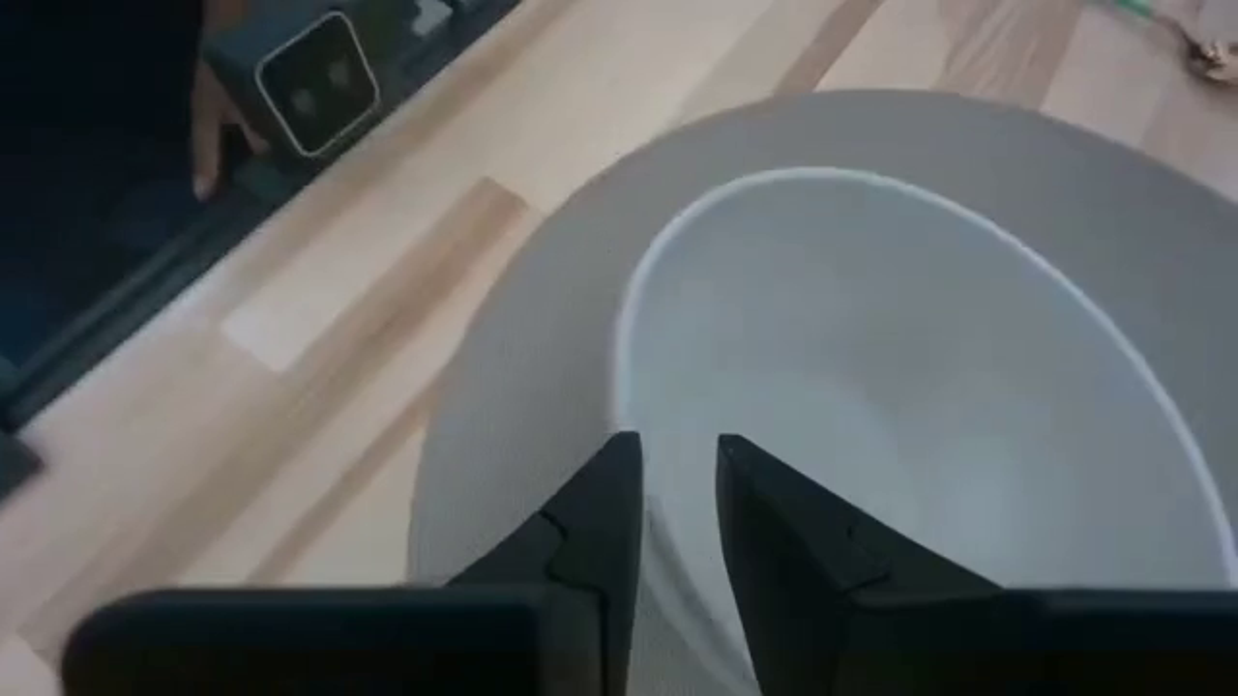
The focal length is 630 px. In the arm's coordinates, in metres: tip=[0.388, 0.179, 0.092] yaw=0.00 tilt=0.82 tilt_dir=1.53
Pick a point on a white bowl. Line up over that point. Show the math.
White bowl: pixel (854, 329)
Spot straight below the gripper: (642, 547)
Error right in the image ≈ 0.060 m
Error up in the image ≈ 0.057 m
Image right, in the arm's axes = (cos(yaw), sin(yaw)) = (cos(0.00), sin(0.00)) = (1.000, 0.000)
Image up, in the arm's axes = (-sin(yaw), cos(yaw)) = (0.000, 1.000)
Move = error right · image right + error up · image up = 0.060 · (1.000, 0.000) + 0.057 · (0.000, 1.000) = (0.060, 0.057) m
Target = tip + move = (0.388, 0.179) + (0.060, 0.057) = (0.448, 0.236) m
Distance to move = √(0.060² + 0.057²) = 0.083 m
Already lined up (within 0.02 m)? 0.083 ≥ 0.02, so no
